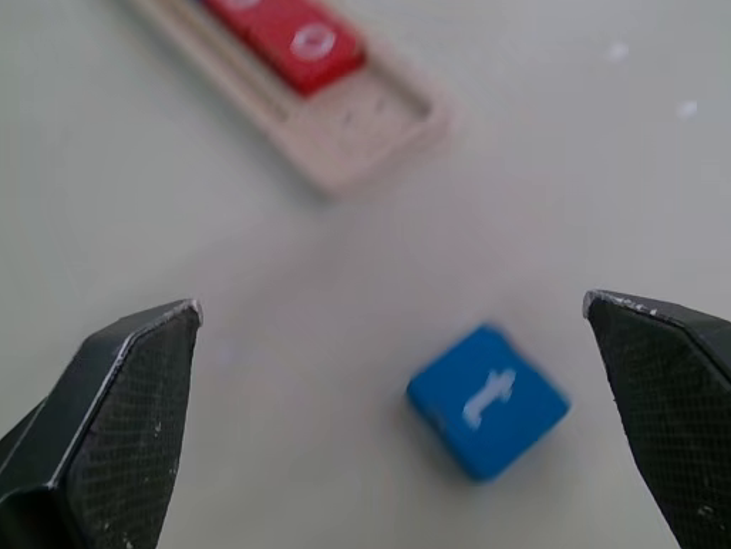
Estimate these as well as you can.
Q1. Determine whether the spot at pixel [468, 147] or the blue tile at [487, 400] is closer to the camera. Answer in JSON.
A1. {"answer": "blue tile at [487, 400]"}

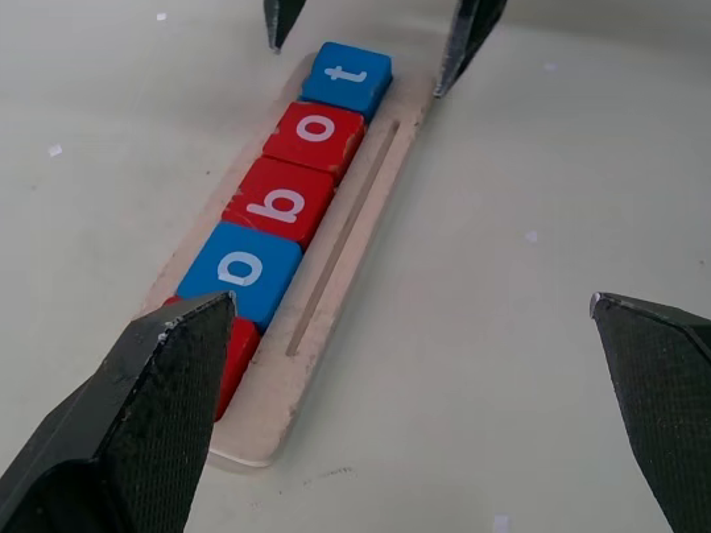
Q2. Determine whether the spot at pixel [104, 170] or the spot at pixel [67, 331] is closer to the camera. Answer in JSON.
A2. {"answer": "spot at pixel [67, 331]"}

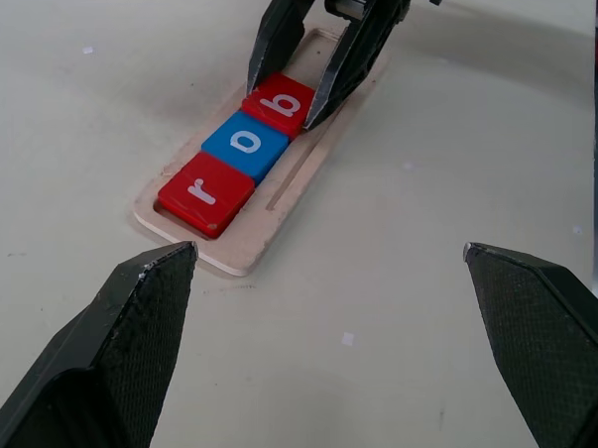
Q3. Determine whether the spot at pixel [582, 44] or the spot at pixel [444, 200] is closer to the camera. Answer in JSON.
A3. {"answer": "spot at pixel [444, 200]"}

